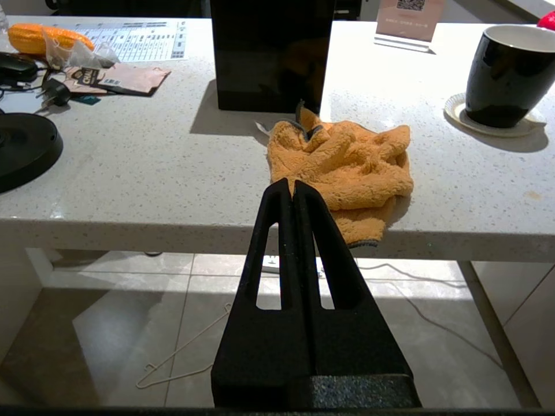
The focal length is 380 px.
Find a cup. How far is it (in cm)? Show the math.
Position in the image: (524, 52)
Opposite edges: (496, 126), (533, 26)
Apparent span = sqrt((533 - 496)^2 + (126 - 26)^2) = 107 px
Actual span: about 11.8 cm
Depth = focal length * actual span / apparent span = 380 * 11.8 / 107 = 41.9 cm
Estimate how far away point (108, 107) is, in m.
0.455
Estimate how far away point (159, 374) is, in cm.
106.2
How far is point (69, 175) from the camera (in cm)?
35.0
